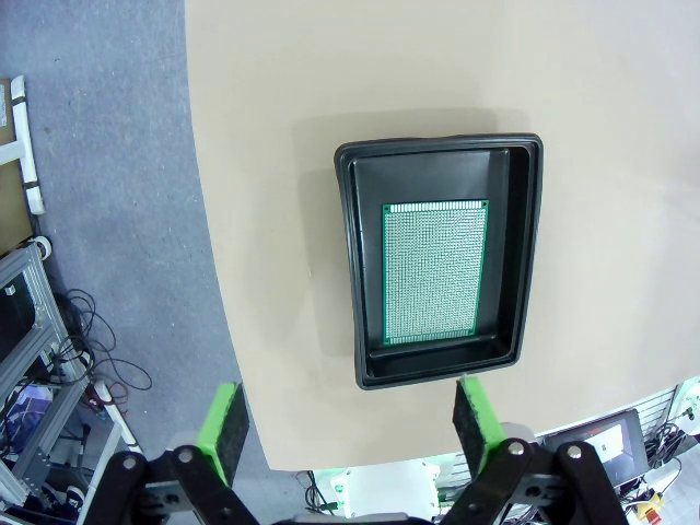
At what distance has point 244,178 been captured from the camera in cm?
25.8

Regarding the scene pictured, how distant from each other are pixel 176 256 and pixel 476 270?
1.090 m

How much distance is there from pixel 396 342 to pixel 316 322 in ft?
0.227

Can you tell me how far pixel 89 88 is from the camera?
905 mm

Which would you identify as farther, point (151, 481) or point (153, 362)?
point (153, 362)

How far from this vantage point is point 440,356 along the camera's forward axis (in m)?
0.318

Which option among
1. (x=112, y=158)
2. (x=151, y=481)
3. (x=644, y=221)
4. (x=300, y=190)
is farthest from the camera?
(x=112, y=158)

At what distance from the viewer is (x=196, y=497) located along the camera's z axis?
8.2 cm

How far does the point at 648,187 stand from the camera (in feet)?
0.930

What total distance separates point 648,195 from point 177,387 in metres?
1.576

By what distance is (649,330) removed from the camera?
1.183ft

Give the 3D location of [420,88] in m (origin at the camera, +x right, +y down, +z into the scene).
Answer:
(0.047, -0.120, 0.241)

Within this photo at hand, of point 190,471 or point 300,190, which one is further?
point 300,190

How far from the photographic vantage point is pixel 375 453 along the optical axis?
1.280ft

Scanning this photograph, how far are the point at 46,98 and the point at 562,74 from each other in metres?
1.352

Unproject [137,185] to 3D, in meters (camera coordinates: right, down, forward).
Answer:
(-0.644, -0.251, 1.059)

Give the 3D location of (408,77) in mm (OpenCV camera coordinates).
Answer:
(39, -126, 237)

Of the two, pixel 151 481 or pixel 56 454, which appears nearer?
pixel 151 481

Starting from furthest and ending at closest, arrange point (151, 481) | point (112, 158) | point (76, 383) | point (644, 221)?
point (76, 383) > point (112, 158) > point (644, 221) > point (151, 481)

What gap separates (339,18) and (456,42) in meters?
0.079

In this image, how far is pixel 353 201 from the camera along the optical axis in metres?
0.250

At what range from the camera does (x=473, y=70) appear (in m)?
0.237
